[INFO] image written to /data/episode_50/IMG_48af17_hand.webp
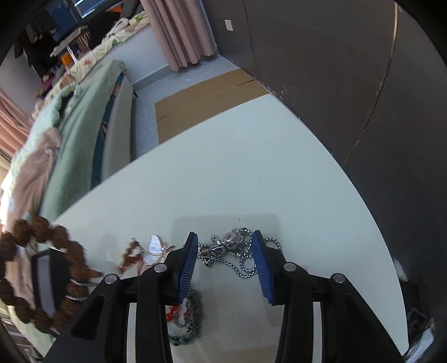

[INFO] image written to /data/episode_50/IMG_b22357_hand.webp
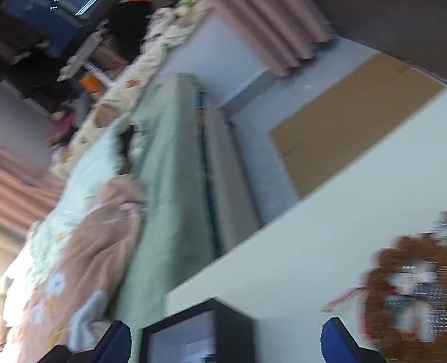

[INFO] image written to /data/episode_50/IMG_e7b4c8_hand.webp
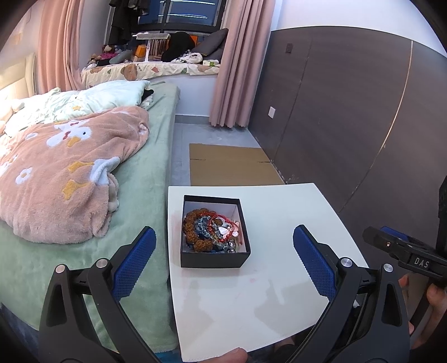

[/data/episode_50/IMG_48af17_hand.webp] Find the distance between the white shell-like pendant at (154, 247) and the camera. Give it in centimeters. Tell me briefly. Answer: 14.7 cm from the camera.
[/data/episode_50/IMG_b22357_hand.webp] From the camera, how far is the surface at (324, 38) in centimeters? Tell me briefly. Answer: About 146.2 cm.
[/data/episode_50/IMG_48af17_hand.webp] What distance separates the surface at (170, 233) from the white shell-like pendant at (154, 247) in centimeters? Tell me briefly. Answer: I get 2.2 cm.
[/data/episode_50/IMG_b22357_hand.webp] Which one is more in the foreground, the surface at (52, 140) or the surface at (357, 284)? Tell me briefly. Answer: The surface at (357, 284), it seems.
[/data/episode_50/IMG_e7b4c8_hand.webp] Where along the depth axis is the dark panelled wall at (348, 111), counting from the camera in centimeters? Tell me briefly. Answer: It's roughly 66.0 cm from the lens.
